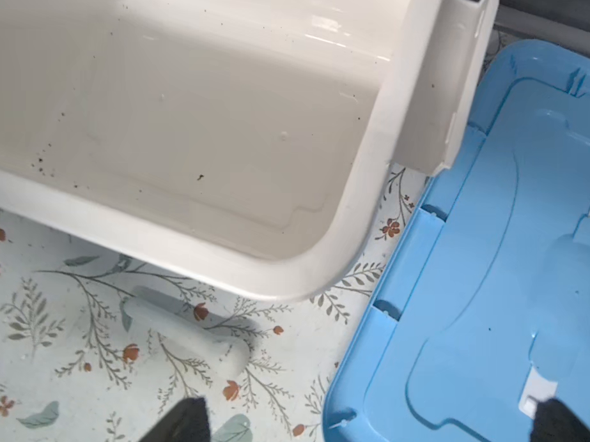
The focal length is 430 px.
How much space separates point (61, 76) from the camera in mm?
397

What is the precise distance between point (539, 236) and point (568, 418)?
24.9 centimetres

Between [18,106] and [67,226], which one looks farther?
[18,106]

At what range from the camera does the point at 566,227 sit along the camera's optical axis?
0.288 meters

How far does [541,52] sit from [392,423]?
289mm

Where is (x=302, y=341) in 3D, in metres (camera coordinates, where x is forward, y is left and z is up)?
(0.315, -0.008, -0.078)

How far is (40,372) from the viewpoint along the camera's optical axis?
349 mm

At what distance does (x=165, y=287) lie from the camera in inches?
13.59

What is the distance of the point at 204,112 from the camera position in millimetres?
368

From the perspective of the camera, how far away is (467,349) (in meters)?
0.285

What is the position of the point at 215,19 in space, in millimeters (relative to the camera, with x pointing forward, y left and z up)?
(387, 68, 169)

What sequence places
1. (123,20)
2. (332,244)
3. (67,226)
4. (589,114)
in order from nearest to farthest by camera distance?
(332,244) → (67,226) → (589,114) → (123,20)

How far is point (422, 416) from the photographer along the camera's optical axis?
284 mm

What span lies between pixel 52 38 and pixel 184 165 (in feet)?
0.502

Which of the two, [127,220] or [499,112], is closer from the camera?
[127,220]

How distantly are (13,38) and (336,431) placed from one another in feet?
1.186

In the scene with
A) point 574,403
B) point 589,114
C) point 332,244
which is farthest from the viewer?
point 589,114

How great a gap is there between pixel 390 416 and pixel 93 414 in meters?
0.201

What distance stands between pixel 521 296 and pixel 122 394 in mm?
283

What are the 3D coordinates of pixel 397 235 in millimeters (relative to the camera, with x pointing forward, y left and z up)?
(318, -78, -9)

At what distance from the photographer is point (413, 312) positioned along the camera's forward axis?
29.6 centimetres

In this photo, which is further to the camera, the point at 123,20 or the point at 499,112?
the point at 123,20

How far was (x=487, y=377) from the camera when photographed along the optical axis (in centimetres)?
27.8
